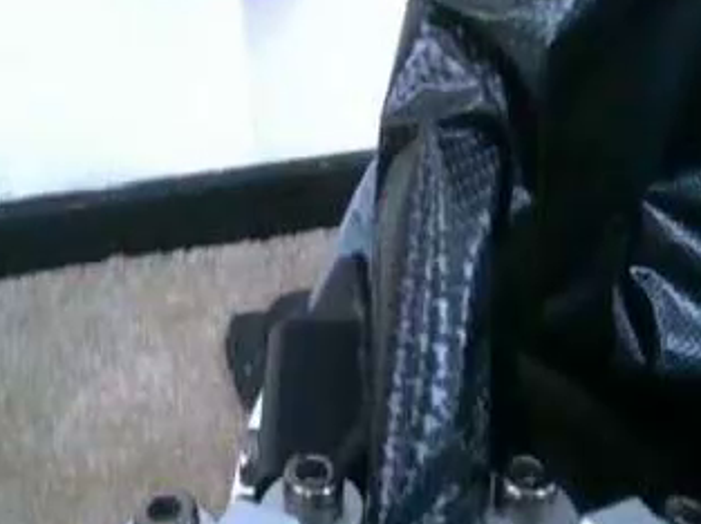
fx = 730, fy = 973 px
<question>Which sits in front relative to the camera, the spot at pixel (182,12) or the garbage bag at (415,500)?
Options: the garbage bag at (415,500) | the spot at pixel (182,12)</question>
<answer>the garbage bag at (415,500)</answer>
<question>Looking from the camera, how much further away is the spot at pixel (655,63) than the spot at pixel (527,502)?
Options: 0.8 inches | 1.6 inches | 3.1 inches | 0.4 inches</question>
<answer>0.8 inches</answer>
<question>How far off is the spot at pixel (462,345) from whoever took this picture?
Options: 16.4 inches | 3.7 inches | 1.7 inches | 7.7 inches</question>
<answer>3.7 inches</answer>
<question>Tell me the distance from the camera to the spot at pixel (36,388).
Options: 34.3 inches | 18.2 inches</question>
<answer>18.2 inches</answer>
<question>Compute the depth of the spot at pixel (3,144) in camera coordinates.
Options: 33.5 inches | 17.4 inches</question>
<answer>17.4 inches</answer>
